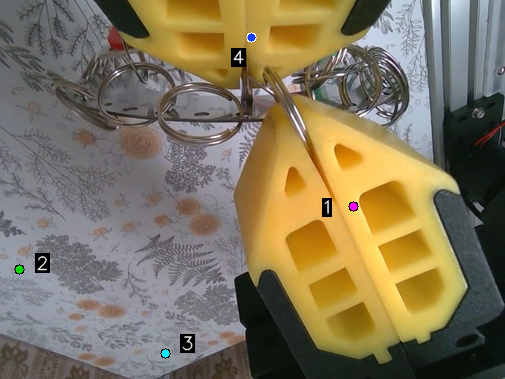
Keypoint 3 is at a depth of 63cm.
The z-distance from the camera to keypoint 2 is 40cm.
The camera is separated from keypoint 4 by 6cm.
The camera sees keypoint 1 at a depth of 7cm.
